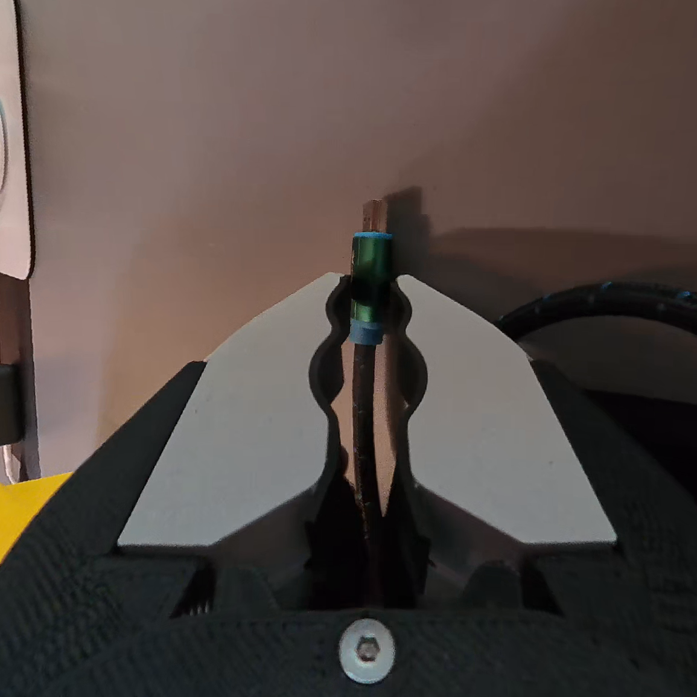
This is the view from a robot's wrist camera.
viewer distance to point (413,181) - 14 cm
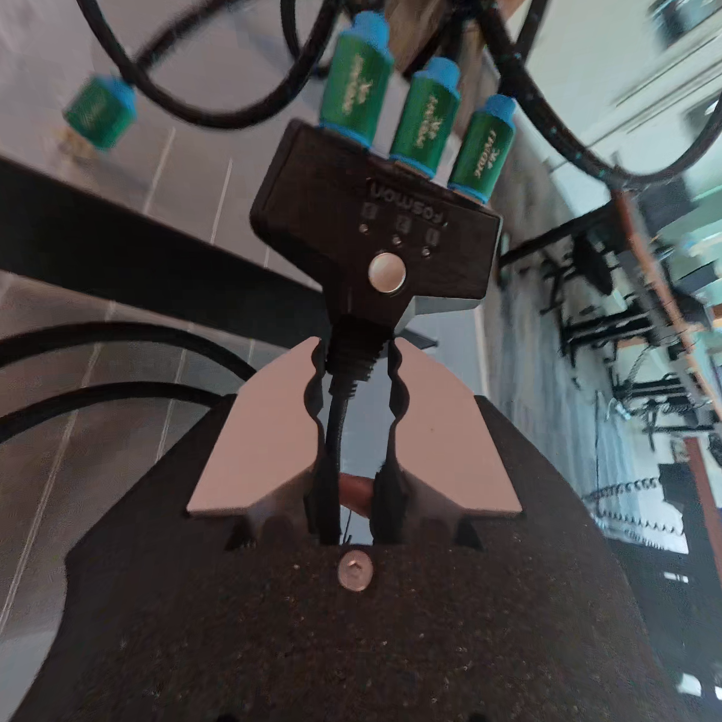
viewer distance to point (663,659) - 105 cm
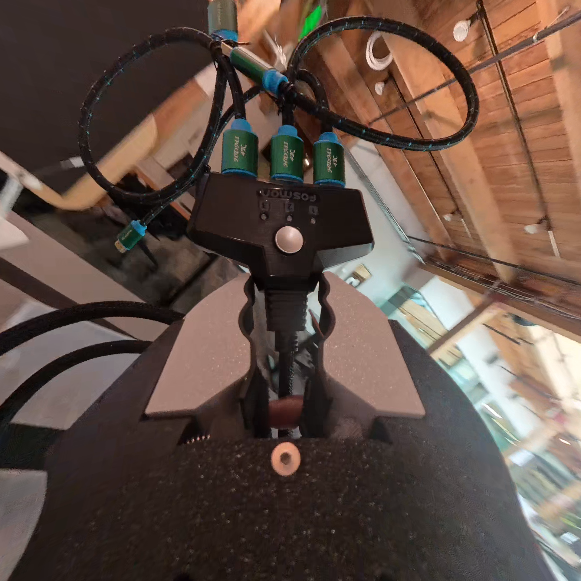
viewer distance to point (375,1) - 226 cm
